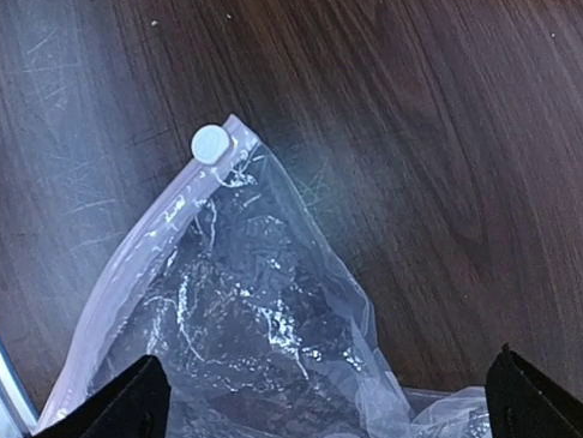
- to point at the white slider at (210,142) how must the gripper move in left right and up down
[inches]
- 1.8 in to the left / 1.3 in up.
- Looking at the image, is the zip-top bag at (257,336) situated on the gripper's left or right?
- Left.
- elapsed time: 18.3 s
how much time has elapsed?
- 18.3 s have elapsed.
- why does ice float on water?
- ice floats because it's less dense than liquid water.
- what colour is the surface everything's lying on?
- dark brown
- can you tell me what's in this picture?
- a clear plastic bag with a white piece at one corner lies on a dark wood-grain surface, with black gripper tips at the bottom edge.
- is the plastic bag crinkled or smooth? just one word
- crinkled
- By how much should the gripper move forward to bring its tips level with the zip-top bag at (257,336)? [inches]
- Roughly 3.1 in.
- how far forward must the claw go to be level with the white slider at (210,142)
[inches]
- Roughly 3.3 in.
